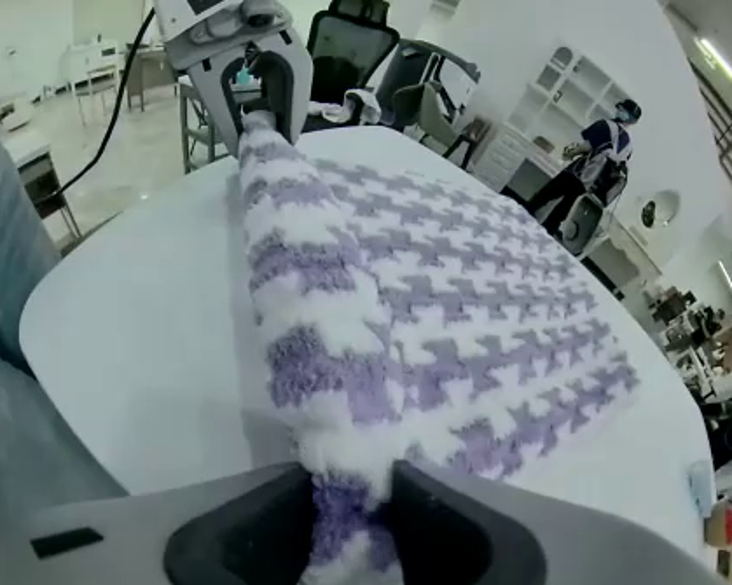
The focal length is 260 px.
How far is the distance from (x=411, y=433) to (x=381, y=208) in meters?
0.212

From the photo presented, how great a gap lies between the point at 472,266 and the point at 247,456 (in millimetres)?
248

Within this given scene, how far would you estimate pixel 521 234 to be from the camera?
0.360m

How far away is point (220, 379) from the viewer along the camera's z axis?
0.403ft

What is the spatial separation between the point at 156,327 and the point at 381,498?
0.496 feet

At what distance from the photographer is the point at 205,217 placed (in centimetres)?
19.3

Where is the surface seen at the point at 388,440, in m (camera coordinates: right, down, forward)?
(0.010, 0.063, 0.100)

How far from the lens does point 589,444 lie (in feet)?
0.543

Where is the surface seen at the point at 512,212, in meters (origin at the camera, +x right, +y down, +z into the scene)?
(0.240, -0.139, 0.407)

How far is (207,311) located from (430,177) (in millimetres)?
339

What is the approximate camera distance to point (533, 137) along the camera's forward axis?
3.639 m

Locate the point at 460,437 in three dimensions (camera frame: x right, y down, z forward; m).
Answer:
(0.059, 0.087, 0.141)

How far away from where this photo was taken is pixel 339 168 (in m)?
0.296

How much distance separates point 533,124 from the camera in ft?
11.774

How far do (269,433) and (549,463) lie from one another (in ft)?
0.640

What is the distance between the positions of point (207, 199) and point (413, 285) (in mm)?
190

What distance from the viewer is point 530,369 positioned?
19.5cm

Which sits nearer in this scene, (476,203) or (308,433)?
(308,433)

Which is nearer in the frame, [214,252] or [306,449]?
[306,449]

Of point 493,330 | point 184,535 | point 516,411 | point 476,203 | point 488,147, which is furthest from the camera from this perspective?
point 488,147

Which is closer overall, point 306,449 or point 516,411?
point 306,449

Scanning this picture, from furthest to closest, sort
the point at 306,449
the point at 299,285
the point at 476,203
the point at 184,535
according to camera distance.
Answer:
the point at 476,203 → the point at 299,285 → the point at 306,449 → the point at 184,535

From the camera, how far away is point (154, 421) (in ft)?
0.323
